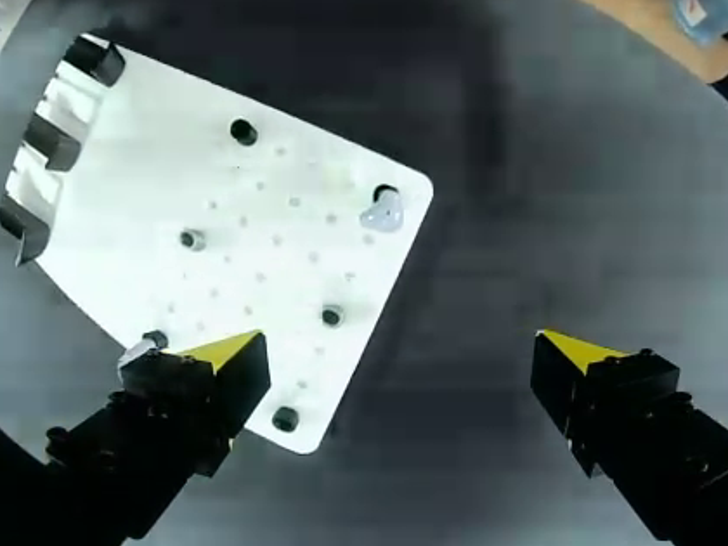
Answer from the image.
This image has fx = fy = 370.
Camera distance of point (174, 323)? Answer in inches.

7.1in

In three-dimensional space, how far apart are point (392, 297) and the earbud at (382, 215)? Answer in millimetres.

53mm

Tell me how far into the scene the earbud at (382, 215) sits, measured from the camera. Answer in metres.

0.144m

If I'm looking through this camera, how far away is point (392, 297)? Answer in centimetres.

18.3cm

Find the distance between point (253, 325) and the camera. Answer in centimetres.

17.9cm

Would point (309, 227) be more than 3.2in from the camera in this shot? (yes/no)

yes

